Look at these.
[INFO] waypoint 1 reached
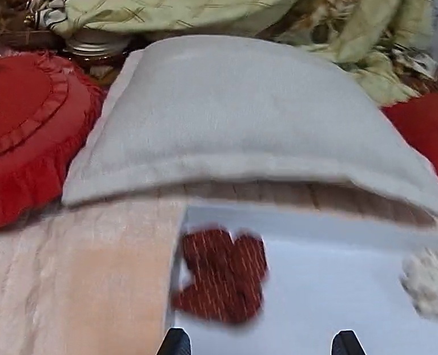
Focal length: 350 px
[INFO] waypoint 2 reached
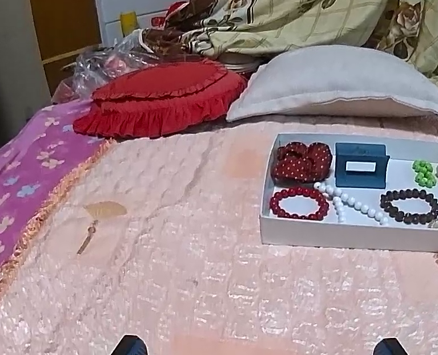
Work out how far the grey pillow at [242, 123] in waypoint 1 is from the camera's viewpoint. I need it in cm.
About 34.5cm.
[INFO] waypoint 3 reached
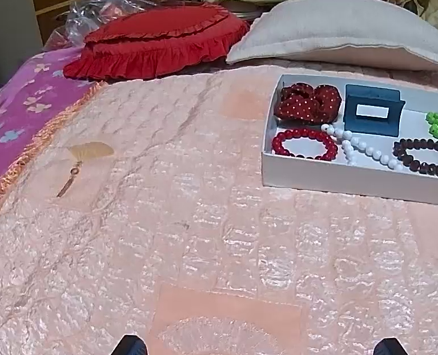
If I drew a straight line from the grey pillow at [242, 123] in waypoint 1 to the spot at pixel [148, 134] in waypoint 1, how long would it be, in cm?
Somewhere around 9.2cm.
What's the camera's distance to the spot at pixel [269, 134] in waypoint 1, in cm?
34.2cm, roughly.
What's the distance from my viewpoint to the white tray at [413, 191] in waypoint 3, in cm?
I'd estimate 27.2cm.
